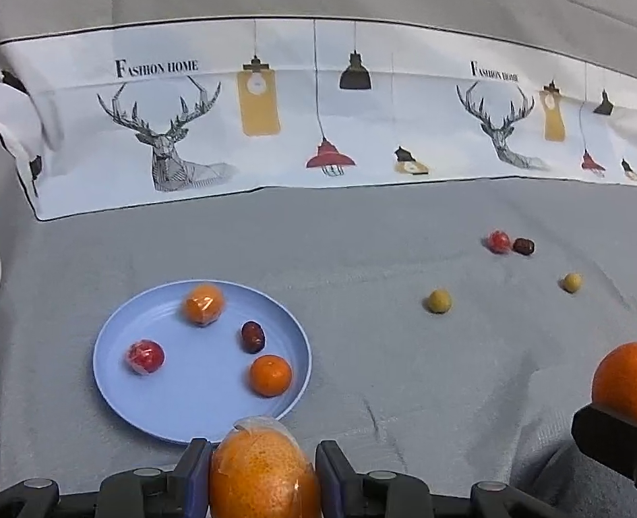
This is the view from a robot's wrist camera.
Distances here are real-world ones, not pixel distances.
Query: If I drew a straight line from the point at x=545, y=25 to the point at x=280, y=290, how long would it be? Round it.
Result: 78 cm
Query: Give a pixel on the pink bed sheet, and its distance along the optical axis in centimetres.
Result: No pink bed sheet in view
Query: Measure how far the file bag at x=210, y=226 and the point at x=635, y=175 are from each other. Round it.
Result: Not in view
